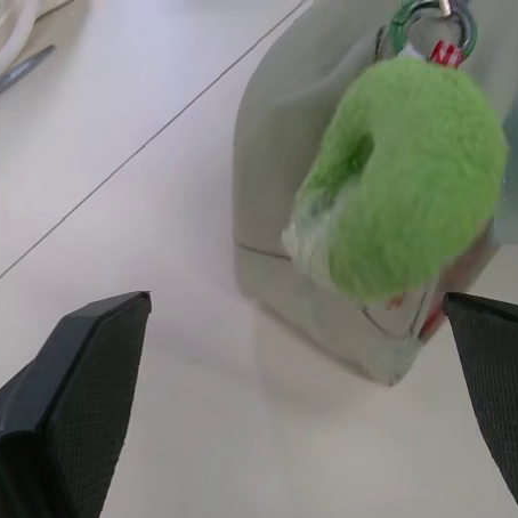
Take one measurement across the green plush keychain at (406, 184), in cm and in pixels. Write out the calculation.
True size ≈ 3.5 cm
Edge pixels: (322, 146), (487, 221)
Size in the image = √((487 − 322)² + (221 − 146)²) = 181 px
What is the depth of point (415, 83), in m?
0.081
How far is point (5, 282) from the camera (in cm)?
26.8
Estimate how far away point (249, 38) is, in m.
0.384
